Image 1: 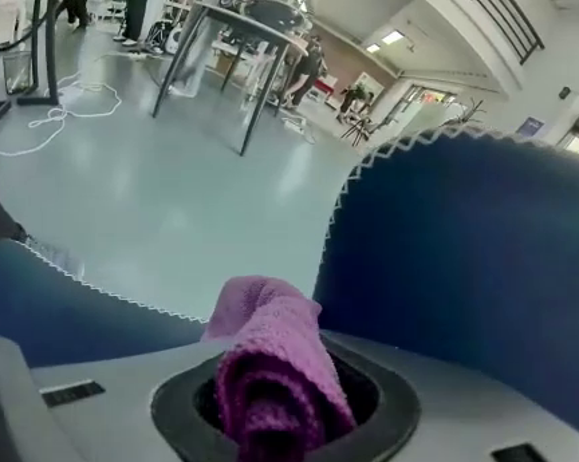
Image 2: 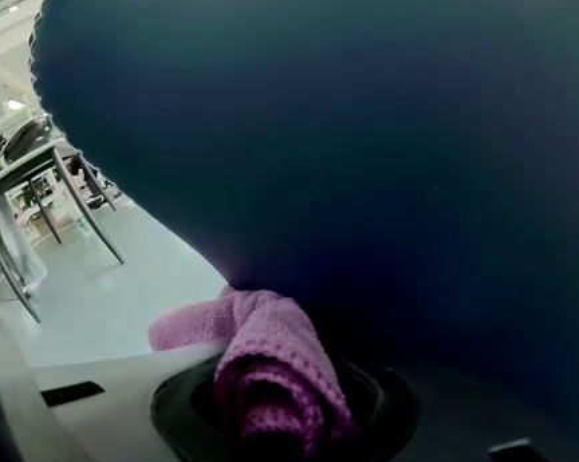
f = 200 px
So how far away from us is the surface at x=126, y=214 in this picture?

Its depth is about 61.3 inches.

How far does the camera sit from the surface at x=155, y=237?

45.3 inches.

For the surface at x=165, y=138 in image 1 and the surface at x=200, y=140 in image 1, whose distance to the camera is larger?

The surface at x=200, y=140 in image 1 is the farther one.

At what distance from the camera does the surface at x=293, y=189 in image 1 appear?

I'd estimate 51.2 inches.

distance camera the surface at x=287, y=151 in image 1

Roughly 64.1 inches.

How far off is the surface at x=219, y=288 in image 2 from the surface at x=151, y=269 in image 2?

Best guess: 17.4 inches.

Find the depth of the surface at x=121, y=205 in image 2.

Close to 69.8 inches.

